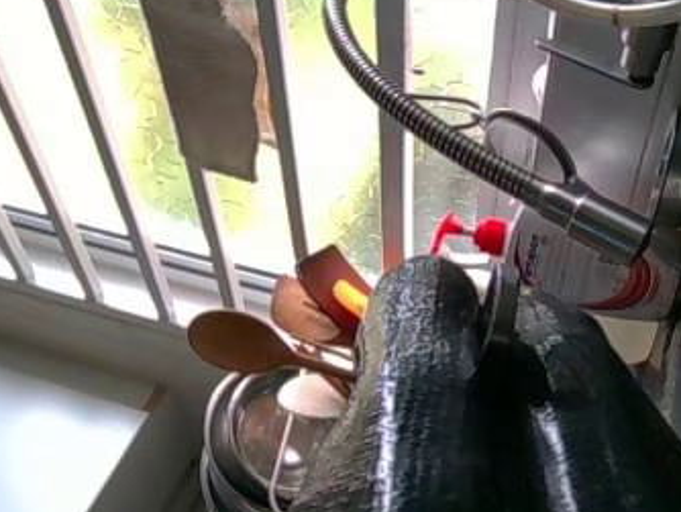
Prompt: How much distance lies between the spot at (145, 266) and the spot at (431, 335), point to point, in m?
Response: About 0.908 metres

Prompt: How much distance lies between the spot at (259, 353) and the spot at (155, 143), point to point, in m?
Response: About 0.276 metres

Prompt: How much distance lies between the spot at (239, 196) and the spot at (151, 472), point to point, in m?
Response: About 0.452 metres

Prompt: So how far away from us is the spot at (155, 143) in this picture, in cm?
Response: About 90.5 centimetres

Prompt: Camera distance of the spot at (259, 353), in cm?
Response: About 77.6 centimetres

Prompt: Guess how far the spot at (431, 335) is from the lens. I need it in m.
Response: About 0.073 metres

